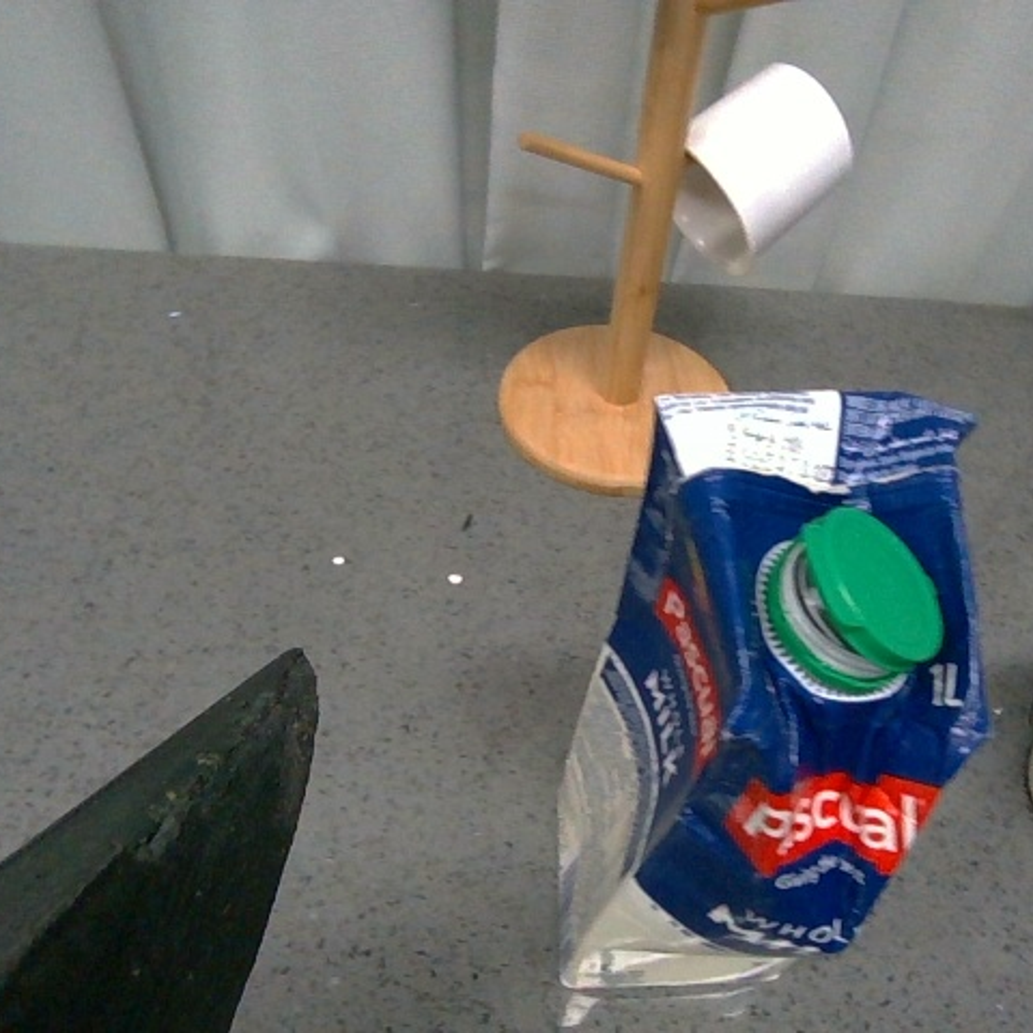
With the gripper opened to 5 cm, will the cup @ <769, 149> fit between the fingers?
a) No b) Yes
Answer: a
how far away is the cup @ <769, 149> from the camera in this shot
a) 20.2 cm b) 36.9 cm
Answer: b
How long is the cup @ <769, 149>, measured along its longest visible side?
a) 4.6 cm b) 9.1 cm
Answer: b
